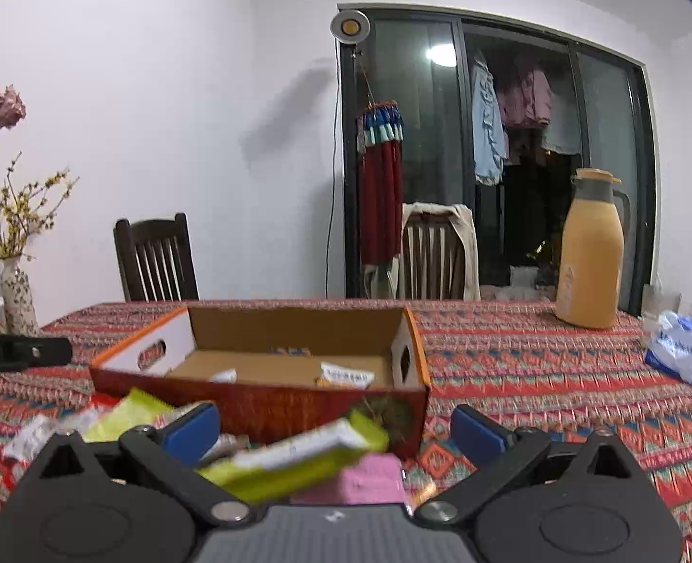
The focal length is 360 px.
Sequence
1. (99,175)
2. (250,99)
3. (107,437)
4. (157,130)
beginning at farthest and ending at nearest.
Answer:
1. (250,99)
2. (157,130)
3. (99,175)
4. (107,437)

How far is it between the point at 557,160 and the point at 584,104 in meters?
1.572

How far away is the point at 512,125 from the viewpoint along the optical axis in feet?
8.779

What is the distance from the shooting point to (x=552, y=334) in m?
0.560

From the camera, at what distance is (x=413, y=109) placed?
2.060 metres

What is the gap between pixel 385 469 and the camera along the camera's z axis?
0.223 metres

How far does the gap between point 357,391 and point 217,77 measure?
6.138 ft

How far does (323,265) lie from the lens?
6.977ft

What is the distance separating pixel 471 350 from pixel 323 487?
0.370 m

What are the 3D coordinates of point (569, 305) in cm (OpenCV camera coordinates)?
(44.9, 3.6, 61.2)

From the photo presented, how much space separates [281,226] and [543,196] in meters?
2.973

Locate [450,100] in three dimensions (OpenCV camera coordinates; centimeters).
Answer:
(66.7, -118.1, 201.8)

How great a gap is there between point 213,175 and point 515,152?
2.731 m

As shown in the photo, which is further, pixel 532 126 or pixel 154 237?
pixel 532 126

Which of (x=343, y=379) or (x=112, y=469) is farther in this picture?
(x=343, y=379)

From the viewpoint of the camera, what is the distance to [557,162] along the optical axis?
3.294 m

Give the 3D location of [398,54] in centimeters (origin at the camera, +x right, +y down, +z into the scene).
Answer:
(34.7, -150.2, 197.7)

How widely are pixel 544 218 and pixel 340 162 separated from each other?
8.842 ft

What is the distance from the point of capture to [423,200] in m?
2.153

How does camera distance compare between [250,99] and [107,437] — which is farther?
[250,99]

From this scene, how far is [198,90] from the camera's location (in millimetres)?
1391

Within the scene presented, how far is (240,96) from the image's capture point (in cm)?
188.2

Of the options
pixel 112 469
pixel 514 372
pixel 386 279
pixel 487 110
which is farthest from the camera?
pixel 487 110
